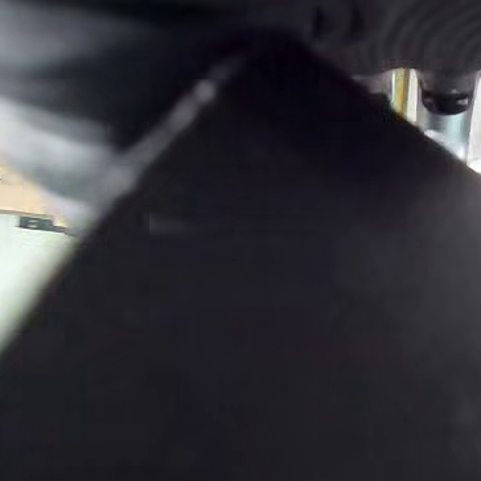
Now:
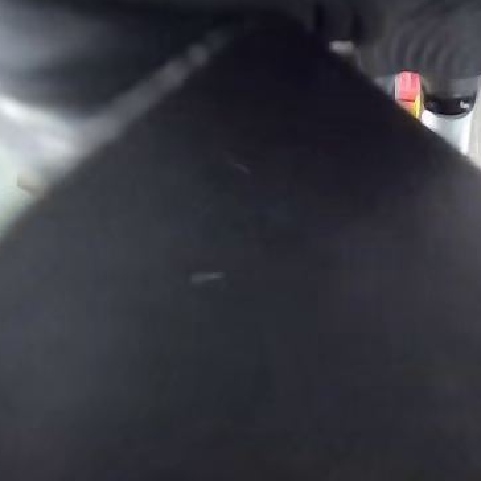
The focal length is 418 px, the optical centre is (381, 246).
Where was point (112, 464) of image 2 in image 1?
on the gripper
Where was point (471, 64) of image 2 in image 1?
on the gripper
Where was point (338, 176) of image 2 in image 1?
moved
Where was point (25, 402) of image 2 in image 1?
out of view
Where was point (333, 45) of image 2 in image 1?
on the gripper
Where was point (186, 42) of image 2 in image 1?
on the gripper
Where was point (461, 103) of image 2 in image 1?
on the gripper
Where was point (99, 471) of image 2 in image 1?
on the gripper
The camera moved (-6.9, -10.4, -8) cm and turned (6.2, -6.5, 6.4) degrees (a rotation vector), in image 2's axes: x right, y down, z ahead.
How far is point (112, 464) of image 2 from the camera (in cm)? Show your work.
Same point in image 1: it moves with the camera, so can't triangulate
Estimated depth ≈ 4.2 cm
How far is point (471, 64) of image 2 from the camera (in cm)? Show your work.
Same point in image 1: it moves with the camera, so can't triangulate
Estimated depth ≈ 10.1 cm
